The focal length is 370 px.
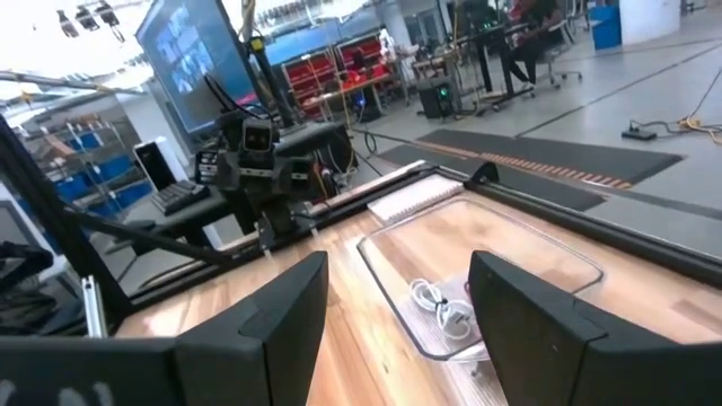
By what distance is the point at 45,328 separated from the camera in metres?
1.604

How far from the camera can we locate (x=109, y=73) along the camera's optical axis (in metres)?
4.253

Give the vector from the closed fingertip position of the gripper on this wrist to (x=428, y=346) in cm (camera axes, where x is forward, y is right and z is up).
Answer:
(28.6, 5.8, -13.5)

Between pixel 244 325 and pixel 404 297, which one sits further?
pixel 404 297

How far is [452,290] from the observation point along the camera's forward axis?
47.2cm

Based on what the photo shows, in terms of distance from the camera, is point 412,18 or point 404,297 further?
point 412,18

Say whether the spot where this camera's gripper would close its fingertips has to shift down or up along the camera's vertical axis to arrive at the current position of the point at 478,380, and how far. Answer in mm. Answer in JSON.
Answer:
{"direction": "down", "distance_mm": 145}

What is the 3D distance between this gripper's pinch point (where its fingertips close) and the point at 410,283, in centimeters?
42.0

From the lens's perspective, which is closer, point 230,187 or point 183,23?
point 230,187

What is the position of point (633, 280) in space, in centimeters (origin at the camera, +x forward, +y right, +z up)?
(38.8, 28.7, -8.1)

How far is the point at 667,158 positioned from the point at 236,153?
2.719m

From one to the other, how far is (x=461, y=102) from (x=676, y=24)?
9.110ft

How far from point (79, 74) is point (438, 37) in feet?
14.498

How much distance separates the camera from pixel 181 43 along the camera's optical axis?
1135 mm

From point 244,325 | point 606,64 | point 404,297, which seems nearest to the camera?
point 244,325

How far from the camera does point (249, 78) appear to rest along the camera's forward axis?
3.093 ft

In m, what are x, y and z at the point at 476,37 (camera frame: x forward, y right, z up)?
(4.813, 1.479, 2.207)

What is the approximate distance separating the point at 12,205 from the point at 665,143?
12.521ft

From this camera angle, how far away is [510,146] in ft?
11.146

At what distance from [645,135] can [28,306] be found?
3.854 meters

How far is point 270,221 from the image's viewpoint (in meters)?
0.776

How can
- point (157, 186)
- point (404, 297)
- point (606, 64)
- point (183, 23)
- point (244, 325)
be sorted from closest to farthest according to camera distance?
point (244, 325)
point (404, 297)
point (183, 23)
point (157, 186)
point (606, 64)

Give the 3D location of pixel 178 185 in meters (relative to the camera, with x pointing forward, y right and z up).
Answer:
(1.387, -0.707, 0.073)

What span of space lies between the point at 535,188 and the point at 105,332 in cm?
248.8

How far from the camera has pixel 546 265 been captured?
456 millimetres

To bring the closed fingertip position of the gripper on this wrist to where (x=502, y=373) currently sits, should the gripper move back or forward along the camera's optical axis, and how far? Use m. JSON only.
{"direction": "back", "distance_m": 0.024}

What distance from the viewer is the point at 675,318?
0.331m
